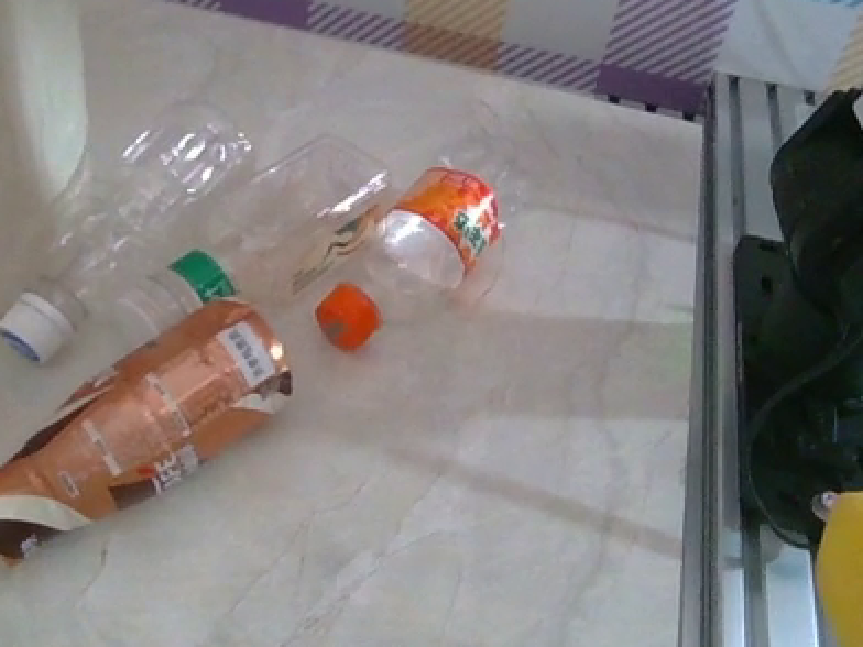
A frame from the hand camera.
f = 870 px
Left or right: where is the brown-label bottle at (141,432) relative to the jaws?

Left

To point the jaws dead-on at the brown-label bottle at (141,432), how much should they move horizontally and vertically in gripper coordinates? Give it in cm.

9.5 centimetres left, 15.7 centimetres down

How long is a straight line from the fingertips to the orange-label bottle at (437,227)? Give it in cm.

36.3 centimetres

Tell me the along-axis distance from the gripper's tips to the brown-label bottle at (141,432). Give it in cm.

20.5 centimetres

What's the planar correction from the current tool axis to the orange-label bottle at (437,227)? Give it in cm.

3.0 centimetres right, 13.2 centimetres down

